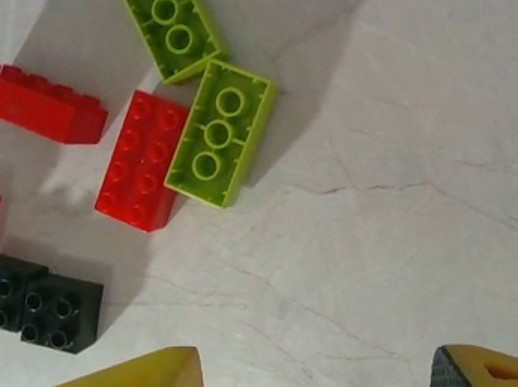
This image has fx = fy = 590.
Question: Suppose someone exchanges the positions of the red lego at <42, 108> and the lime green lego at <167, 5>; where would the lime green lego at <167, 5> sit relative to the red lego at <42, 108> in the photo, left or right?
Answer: left

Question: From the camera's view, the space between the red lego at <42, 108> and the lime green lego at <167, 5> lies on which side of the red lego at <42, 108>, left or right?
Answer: right

